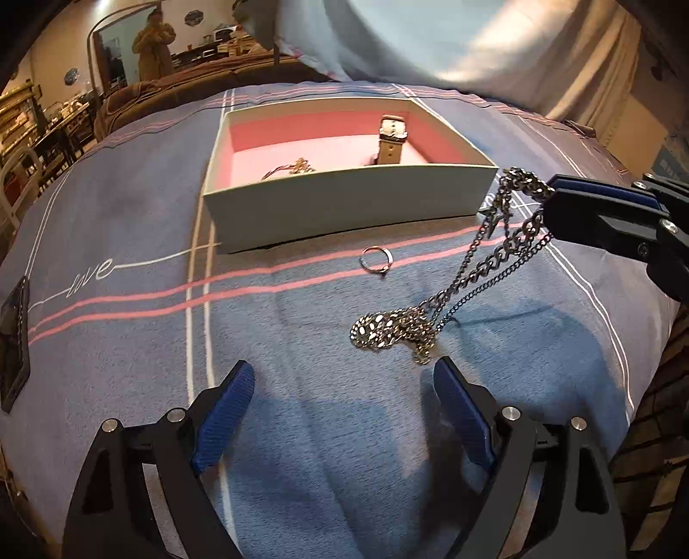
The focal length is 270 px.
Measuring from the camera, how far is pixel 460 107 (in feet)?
1.19

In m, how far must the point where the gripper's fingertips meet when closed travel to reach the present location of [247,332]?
0.05

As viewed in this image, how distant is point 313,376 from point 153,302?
0.375 feet

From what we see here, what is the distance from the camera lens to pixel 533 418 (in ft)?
0.35

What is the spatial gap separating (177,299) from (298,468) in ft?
0.39

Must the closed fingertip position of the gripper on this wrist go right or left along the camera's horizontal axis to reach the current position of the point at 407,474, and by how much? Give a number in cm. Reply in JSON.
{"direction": "right", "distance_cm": 2.8}

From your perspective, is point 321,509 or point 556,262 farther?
point 556,262

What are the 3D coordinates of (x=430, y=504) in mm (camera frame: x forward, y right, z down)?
(86, 39, 98)

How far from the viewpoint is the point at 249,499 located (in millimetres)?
83

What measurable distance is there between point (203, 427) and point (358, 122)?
0.29 m

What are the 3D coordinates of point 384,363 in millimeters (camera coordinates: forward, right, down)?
(129, 20, 38)

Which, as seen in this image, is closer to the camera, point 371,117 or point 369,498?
point 369,498

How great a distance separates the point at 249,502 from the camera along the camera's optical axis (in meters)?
0.08

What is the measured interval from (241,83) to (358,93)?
807 mm

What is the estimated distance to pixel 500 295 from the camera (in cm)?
15.7

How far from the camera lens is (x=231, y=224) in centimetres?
14.2

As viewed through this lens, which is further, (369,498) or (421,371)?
(421,371)

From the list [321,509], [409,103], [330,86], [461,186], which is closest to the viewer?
[321,509]

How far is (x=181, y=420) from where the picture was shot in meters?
0.06

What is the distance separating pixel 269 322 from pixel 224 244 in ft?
0.20

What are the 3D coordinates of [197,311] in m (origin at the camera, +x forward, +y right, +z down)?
(0.138, -0.087, 0.013)

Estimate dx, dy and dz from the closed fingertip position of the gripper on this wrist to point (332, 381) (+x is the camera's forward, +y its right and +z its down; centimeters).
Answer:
(-0.8, -0.6, 1.0)

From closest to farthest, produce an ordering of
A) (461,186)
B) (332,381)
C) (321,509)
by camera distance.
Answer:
(321,509), (332,381), (461,186)

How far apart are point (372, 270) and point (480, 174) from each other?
4.22 inches

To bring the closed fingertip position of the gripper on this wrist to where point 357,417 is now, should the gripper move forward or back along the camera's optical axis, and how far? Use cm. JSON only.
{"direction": "back", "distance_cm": 1.9}

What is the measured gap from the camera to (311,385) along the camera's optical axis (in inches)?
4.75

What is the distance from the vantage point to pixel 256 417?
0.355 ft
